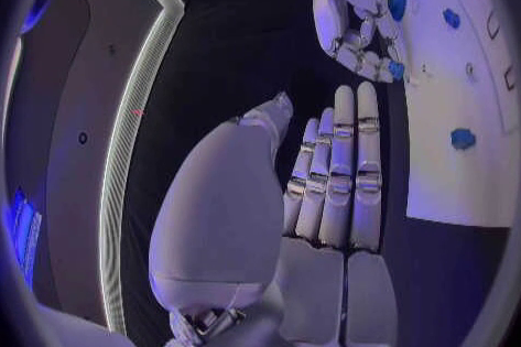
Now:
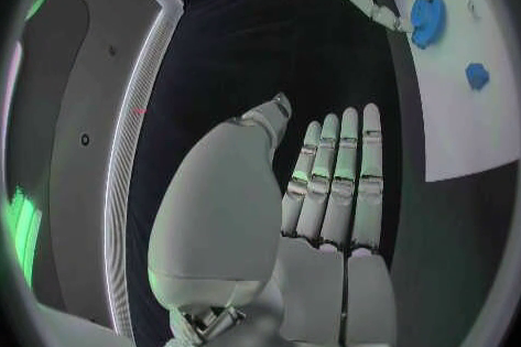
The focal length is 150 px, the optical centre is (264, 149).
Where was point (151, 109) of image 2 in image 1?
[149, 109]
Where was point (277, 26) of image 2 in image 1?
[276, 37]
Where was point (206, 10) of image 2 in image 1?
[207, 13]
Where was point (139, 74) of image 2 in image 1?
[138, 74]
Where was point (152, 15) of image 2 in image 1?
[153, 16]
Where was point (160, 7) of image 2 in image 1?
[161, 7]
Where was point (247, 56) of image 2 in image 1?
[246, 65]
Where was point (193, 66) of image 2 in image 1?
[192, 70]
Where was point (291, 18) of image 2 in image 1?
[291, 28]
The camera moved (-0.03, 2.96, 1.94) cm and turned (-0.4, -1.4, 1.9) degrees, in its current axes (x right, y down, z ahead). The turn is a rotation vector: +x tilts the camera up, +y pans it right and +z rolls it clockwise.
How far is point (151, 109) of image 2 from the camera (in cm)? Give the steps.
In image 1: (149, 109)
Lens distortion: too large to triangulate
Estimated depth ≈ 109.6 cm
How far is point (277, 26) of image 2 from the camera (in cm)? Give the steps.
In image 1: (276, 37)
Lens distortion: too large to triangulate
Estimated depth ≈ 69.9 cm
